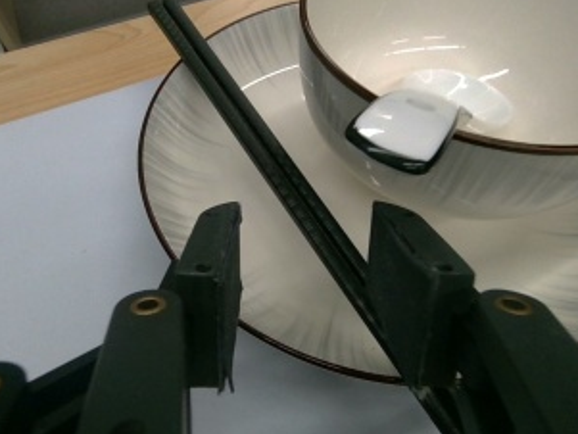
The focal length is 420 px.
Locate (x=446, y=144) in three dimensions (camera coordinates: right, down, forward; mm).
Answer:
(29, -14, 80)

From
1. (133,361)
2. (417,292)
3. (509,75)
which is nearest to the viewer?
(133,361)

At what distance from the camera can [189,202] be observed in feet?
0.50

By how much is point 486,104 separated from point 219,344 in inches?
5.66

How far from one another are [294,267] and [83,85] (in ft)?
0.61

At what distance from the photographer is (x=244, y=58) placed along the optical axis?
0.634 feet

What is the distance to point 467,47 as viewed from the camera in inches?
6.65

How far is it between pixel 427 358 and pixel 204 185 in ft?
0.37

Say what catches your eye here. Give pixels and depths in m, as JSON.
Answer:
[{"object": "white spoon", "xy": [404, 127], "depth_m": 0.080}, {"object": "white bowl", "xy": [529, 77], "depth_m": 0.163}]

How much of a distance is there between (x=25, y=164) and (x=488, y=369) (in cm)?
19.6

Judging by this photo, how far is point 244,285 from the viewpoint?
13.9 centimetres

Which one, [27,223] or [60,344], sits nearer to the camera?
[60,344]

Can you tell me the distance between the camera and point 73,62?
0.25 metres

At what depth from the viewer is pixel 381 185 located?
0.420ft

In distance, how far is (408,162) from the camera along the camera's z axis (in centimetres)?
7.4

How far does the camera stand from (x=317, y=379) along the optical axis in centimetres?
13.7

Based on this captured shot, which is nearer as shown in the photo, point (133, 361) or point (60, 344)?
point (133, 361)

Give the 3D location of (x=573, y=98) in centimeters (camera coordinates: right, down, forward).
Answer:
(10.1, -4.2, 15.3)
